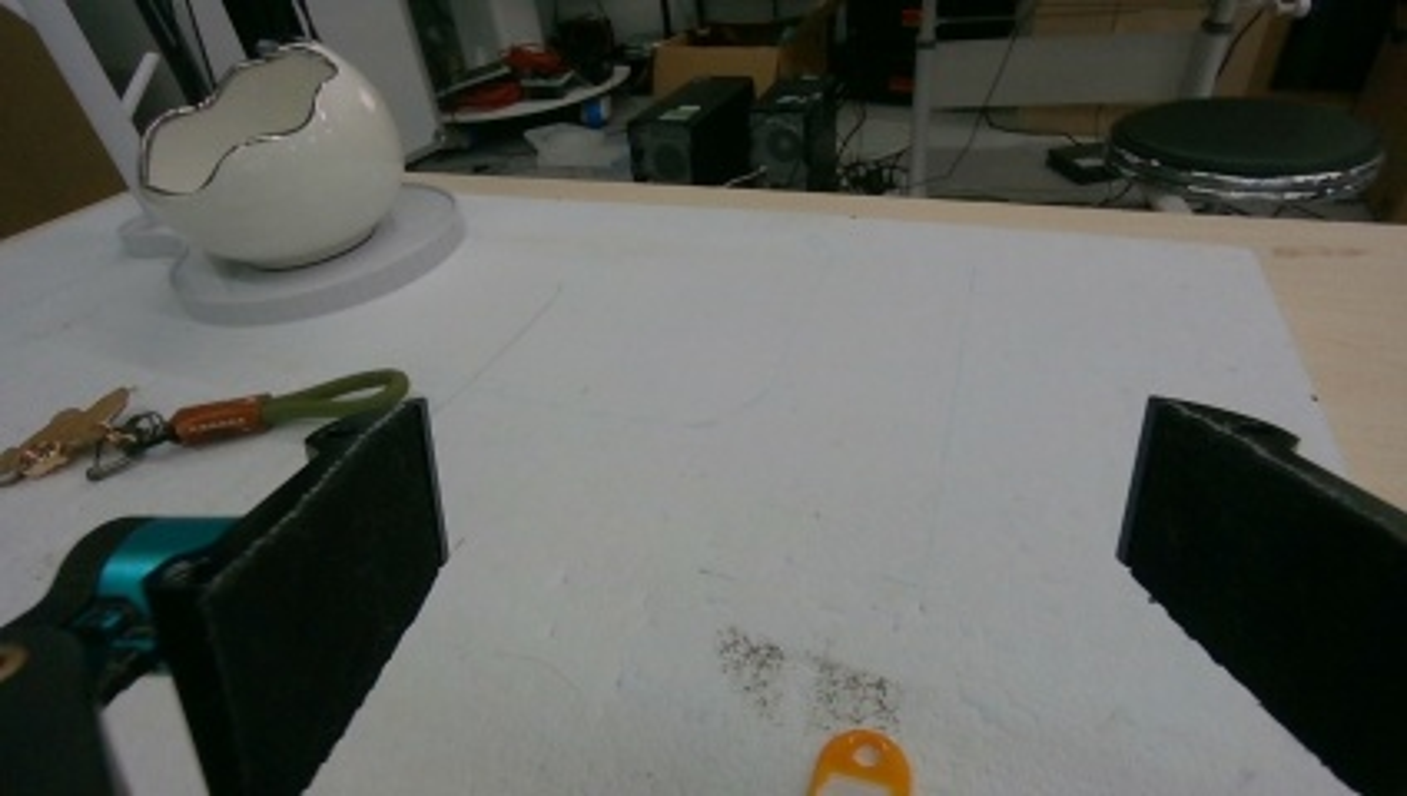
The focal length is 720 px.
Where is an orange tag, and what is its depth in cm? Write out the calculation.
Location: (861, 757)
Edges: (817, 762), (907, 762)
Apparent span = 907 - 817 = 90 px
Real span: about 2.1 cm
Distance = focal length * real span / apparent span = 720 * 2.1 / 90 = 16.8 cm
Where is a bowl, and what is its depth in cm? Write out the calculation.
Location: (270, 167)
Edges: (180, 233), (378, 100)
Apparent span = sqrt((378 - 180)^2 + (233 - 100)^2) = 239 px
Real span: about 12.3 cm
Distance = focal length * real span / apparent span = 720 * 12.3 / 239 = 37.1 cm
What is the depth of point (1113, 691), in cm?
18.0
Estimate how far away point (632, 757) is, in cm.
17.9
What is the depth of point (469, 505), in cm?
25.6
